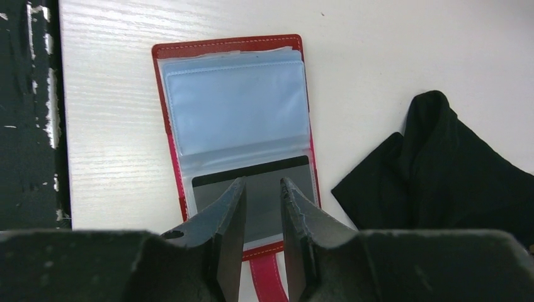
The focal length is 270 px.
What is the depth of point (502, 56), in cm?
26.1
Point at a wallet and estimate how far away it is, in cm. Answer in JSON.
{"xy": [232, 80], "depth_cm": 18.1}
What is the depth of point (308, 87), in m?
0.208
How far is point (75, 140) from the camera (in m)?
0.168
